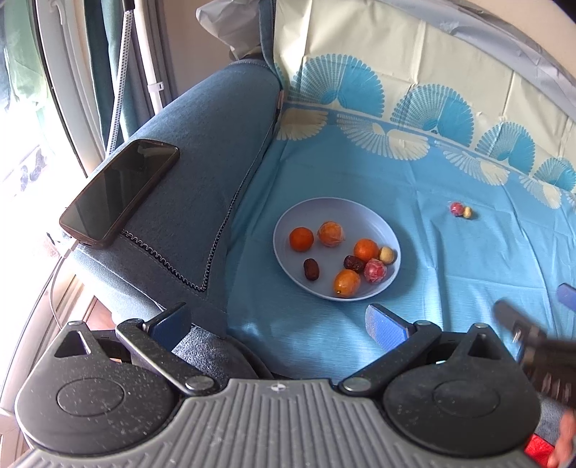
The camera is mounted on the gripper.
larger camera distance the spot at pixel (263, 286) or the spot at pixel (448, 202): The spot at pixel (448, 202).
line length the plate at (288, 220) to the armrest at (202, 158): 163 millimetres.
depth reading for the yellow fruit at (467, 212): 456 millimetres.
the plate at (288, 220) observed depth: 419 millimetres.
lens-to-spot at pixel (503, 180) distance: 562 millimetres.
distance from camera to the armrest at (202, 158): 335 millimetres.
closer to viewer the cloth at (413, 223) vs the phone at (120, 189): The phone.
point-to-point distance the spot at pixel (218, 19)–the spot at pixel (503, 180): 910 millimetres.
